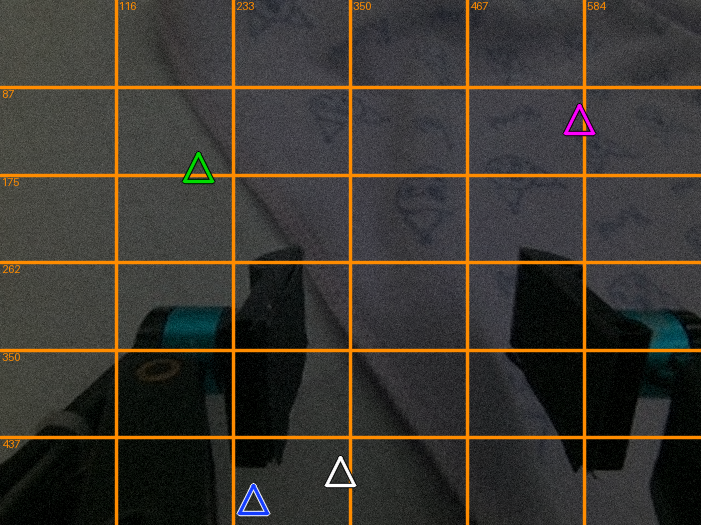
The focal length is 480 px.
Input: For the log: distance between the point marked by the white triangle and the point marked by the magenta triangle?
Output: 0.185 metres
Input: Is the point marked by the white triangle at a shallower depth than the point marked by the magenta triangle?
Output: yep
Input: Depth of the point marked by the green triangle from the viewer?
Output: 0.145 metres
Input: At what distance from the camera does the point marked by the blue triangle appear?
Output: 0.095 metres
